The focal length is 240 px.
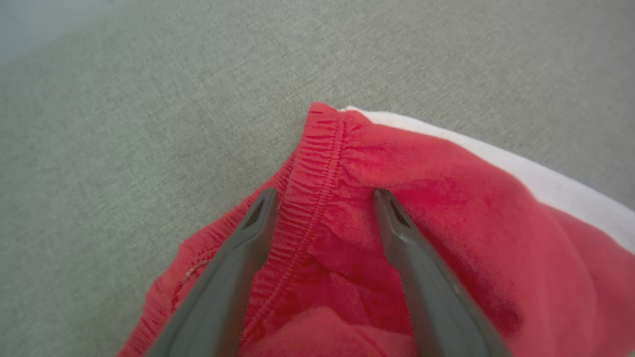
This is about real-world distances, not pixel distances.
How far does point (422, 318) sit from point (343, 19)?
0.16 metres

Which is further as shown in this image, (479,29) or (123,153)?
(479,29)

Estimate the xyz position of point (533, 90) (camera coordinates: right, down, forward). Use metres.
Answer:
(0.140, -0.065, 0.150)

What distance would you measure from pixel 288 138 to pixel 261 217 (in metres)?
0.05

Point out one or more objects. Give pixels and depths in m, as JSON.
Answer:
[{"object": "gathered elastic waistband", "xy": [318, 164], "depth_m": 0.107}]

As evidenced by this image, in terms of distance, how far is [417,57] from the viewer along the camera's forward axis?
14.1 cm

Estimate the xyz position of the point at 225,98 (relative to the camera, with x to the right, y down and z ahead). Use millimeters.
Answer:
(-47, -46, 121)

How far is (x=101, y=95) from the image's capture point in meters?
0.12

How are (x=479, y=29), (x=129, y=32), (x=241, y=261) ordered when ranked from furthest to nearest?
(x=479, y=29) > (x=129, y=32) > (x=241, y=261)

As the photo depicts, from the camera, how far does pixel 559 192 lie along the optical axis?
13.6cm

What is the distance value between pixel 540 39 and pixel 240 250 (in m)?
0.24

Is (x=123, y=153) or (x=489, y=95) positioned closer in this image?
(x=123, y=153)

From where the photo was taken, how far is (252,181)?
112mm

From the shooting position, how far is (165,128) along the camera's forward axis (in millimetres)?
113

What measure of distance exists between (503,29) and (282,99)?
0.538 ft

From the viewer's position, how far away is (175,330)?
54mm

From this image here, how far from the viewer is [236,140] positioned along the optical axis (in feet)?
0.38

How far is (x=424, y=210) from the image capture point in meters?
0.10
